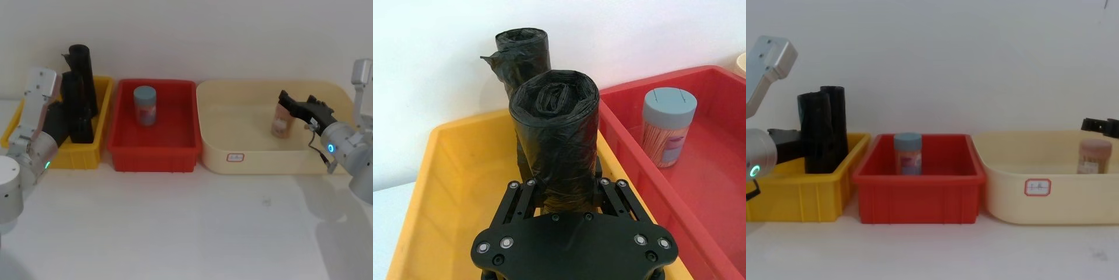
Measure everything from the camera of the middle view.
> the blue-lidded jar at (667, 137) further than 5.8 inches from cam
Yes.
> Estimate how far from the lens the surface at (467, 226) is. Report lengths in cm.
24.6 centimeters.
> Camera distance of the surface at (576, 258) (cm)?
9.4 centimeters.
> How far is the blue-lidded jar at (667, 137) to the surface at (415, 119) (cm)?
27.9 centimeters.
